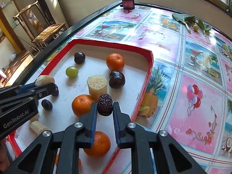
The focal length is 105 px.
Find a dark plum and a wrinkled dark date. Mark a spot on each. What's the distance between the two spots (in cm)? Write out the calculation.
Dark plum: pixel (116, 79), depth: about 15.9 cm
Wrinkled dark date: pixel (104, 104), depth: about 11.6 cm
Offset across the image: about 3.4 cm
Depth offset = 15.9 - 11.6 = 4.3 cm
Straight-line distance = sqrt(offset across the image^2 + depth offset^2) = sqrt(3.4^2 + 4.3^2) = 5.5 cm
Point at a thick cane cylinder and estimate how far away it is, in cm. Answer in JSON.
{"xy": [97, 85], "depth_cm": 14.3}
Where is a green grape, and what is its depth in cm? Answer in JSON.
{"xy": [71, 72], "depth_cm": 19.5}
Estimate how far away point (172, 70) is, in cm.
17.3
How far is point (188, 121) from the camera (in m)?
0.115
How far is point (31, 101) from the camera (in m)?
0.083
